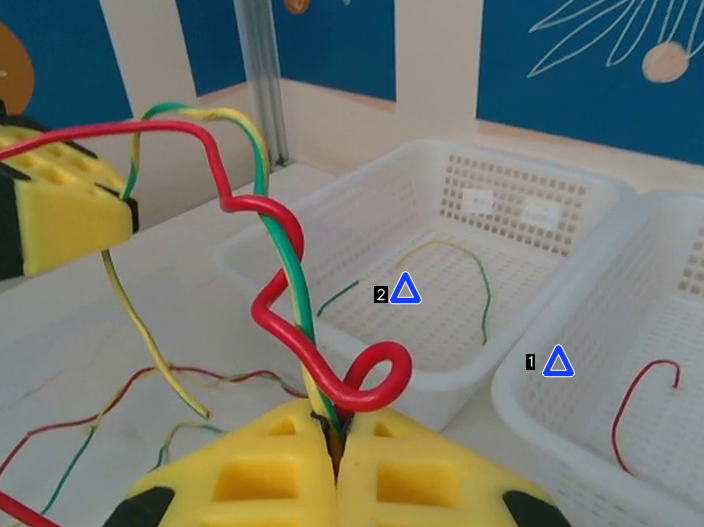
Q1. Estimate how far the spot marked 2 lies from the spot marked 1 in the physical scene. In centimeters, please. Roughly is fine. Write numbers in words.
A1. Twenty-one centimetres

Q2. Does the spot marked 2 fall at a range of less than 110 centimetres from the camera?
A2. Yep

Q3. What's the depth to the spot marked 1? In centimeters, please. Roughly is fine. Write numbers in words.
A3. Thirty-seven centimetres

